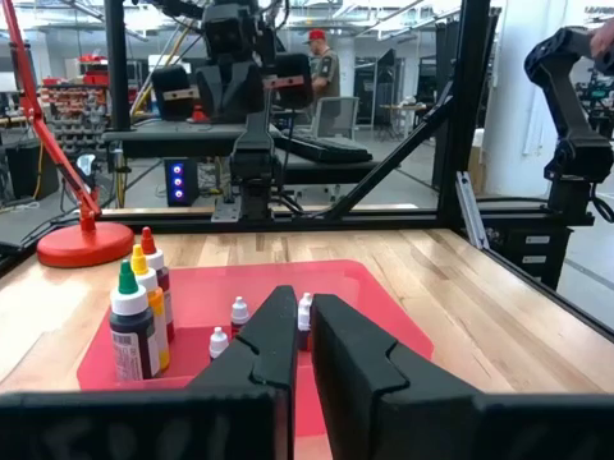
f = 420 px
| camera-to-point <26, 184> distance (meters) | 2.97 |
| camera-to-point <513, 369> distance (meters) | 0.34 |
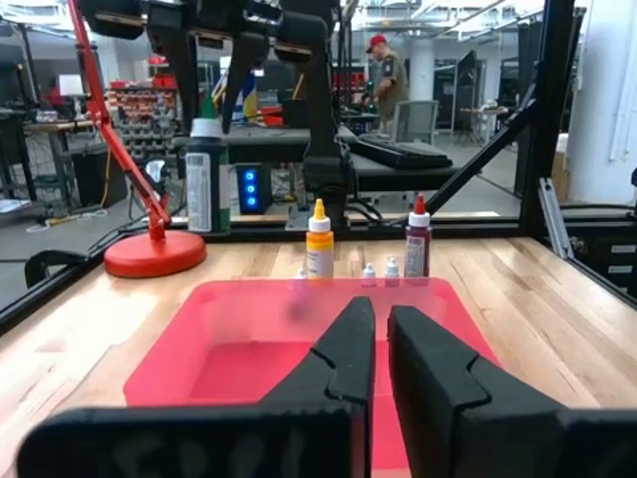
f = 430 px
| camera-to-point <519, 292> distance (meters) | 0.56 |
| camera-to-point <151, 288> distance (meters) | 0.65 |
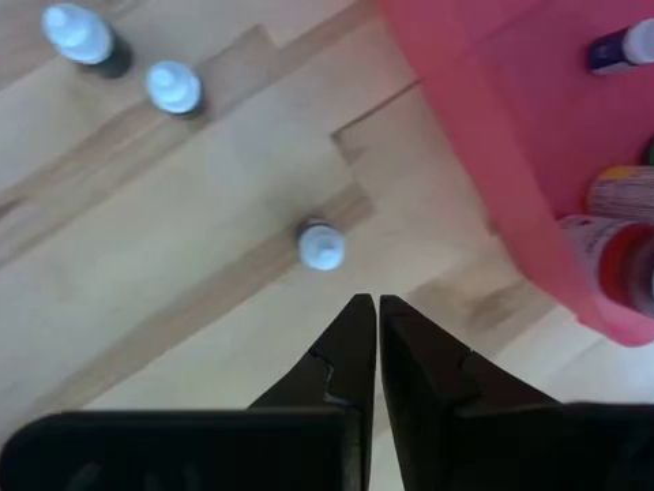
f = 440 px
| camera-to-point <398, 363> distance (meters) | 0.08 |
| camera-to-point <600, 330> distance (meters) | 0.18 |
